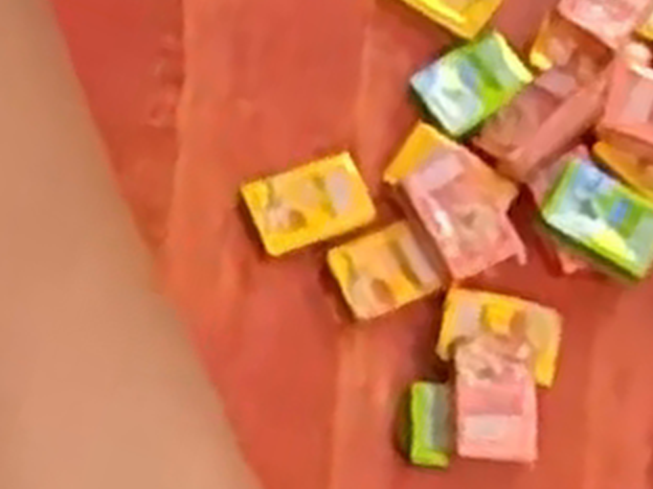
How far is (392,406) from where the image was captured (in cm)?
31.2

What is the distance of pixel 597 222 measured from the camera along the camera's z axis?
317 millimetres

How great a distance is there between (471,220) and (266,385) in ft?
0.182

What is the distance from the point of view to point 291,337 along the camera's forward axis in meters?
0.318

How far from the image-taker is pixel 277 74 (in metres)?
0.339

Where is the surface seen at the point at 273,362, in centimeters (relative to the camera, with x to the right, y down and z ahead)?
(-1.1, 2.5, 31.7)

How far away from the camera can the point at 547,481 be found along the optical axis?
12.28 inches

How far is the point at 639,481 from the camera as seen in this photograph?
0.314 meters

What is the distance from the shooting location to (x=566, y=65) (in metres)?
0.336

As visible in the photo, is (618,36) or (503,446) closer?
(503,446)

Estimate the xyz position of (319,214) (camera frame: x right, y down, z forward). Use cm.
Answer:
(-0.2, -0.6, 31.9)

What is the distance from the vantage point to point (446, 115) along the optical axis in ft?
1.097

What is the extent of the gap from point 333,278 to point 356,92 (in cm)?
4.7

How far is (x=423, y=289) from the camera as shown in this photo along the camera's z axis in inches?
12.52

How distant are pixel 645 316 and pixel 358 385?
66 mm

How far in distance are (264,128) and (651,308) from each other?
3.68 inches

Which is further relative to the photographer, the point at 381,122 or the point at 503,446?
the point at 381,122

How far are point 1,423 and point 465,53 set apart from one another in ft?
0.493

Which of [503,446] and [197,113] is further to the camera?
[197,113]

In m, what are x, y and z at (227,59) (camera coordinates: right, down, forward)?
(-0.023, -0.042, 0.341)

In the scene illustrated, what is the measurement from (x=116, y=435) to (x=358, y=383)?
0.297 ft
